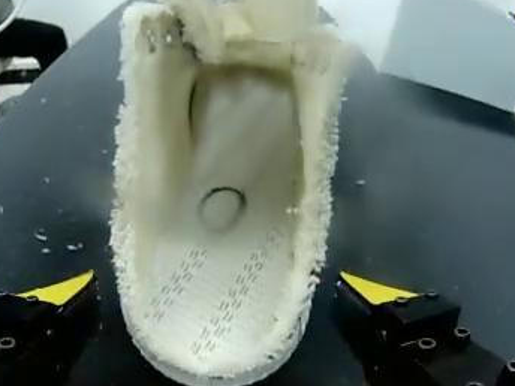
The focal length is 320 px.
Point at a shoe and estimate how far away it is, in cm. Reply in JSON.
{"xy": [222, 204], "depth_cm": 15.9}
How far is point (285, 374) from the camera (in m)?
0.114
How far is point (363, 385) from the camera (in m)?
0.108
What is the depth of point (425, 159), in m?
0.231
